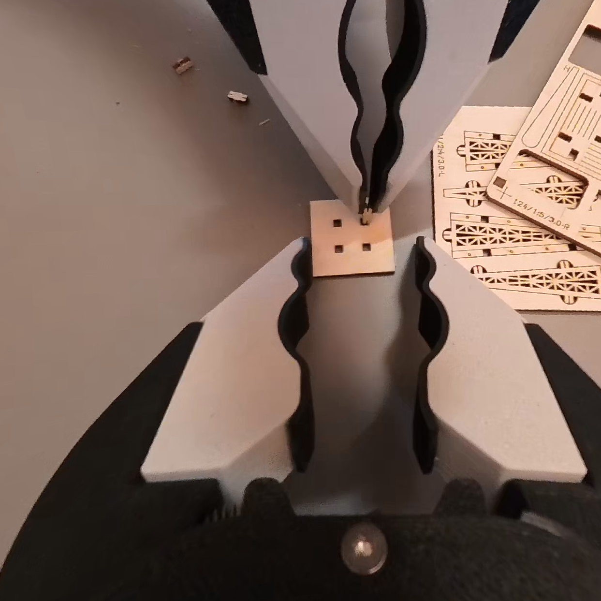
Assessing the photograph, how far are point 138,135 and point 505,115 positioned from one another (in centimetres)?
15.9

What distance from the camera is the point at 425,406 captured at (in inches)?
2.81

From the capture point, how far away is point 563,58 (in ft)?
0.49

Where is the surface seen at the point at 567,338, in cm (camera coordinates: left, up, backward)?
(-10.1, -1.4, -13.1)

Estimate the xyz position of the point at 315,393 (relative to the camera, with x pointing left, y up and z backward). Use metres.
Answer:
(-0.008, -0.033, -0.144)

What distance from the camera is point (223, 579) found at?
0.168 feet

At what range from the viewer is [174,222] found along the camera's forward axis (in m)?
0.17

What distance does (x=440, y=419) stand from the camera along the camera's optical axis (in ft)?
0.22

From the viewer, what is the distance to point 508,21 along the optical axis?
0.08 meters

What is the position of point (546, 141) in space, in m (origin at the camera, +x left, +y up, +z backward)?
(-0.103, 0.066, -0.142)

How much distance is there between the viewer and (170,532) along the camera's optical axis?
2.38 inches

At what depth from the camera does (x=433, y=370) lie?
7.7 cm

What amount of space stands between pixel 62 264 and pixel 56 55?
0.10m

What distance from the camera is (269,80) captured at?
9.8cm
